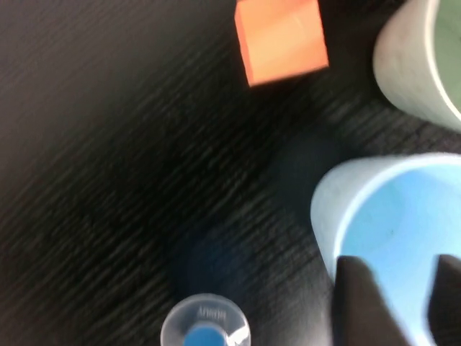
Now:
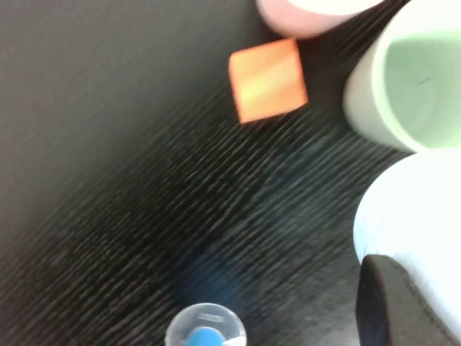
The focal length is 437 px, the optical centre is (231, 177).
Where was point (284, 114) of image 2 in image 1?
[300, 78]
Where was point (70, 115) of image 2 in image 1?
[44, 74]
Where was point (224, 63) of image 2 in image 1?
[229, 12]
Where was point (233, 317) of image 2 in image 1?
[237, 313]
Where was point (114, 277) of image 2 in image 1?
[99, 266]
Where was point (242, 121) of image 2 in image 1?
[250, 84]
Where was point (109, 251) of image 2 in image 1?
[92, 235]
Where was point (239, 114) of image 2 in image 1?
[247, 75]
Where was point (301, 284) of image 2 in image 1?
[315, 275]
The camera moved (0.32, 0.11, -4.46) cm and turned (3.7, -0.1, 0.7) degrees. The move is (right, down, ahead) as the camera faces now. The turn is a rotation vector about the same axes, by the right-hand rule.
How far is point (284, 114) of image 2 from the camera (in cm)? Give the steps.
Same point in image 1: (300, 78)
Lens distortion: small
Without the rotation = (300, 78) rotated by (-3.7, 0.1, -0.7) degrees = (299, 106)
Parallax in x = 299 - 284 = 15 px
Pixels from centre = 299 - 231 = 68 px
Depth = (focal length · move right - pixels from centre · move ahead) / parallax = (437 · 0.32 - 68 · (-4.46)) / 15 = (139.84 - (-303.28)) / 15 = 443.12 / 15 = 29.5 cm
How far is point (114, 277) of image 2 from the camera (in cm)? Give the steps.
Same point in image 1: (99, 266)
Lens distortion: small
Without the rotation = (99, 266) rotated by (-3.7, 0.1, -0.7) degrees = (99, 297)
Parallax in y = 297 - 277 = 20 px
Pixels from centre = 297 - 177 = 120 px
Depth = (focal length · move down - pixels from centre · move ahead) / parallax = (437 · 0.11 - 120 · (-4.46)) / 20 = (48.07 - (-535.2)) / 20 = 583.27 / 20 = 29.2 cm
